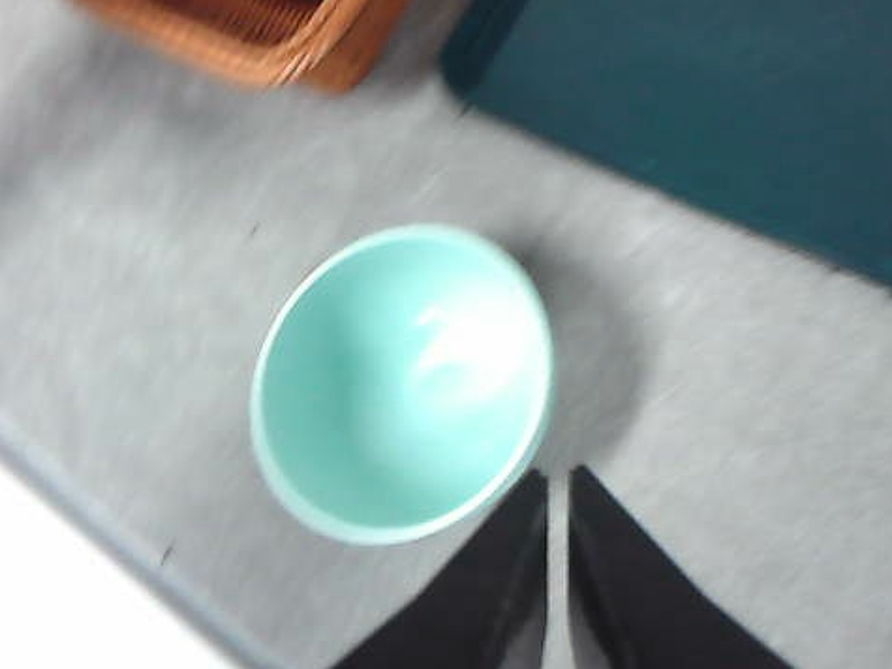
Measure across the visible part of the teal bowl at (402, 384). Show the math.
Real span ~ 12.1 cm
Opposite edges: (258, 455), (544, 313)
Apparent span = sqrt((544 - 258)**2 + (455 - 313)**2) = 319 px
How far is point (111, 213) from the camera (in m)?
0.461
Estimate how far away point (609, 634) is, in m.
0.084
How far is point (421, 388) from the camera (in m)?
0.375
